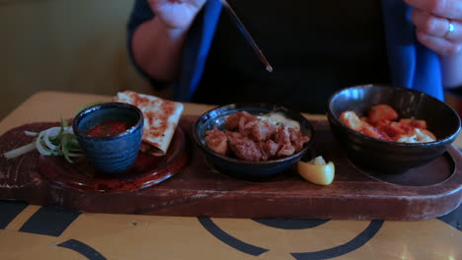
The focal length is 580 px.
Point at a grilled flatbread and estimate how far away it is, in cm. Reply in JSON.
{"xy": [154, 119], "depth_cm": 71.8}
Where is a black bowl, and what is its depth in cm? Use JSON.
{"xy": [241, 163], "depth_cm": 62.8}
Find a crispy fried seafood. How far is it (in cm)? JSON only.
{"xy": [255, 138], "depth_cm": 66.7}
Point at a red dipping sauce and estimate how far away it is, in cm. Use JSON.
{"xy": [108, 129], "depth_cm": 64.9}
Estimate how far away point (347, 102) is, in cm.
74.4
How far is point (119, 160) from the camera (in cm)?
63.2
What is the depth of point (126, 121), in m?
0.663
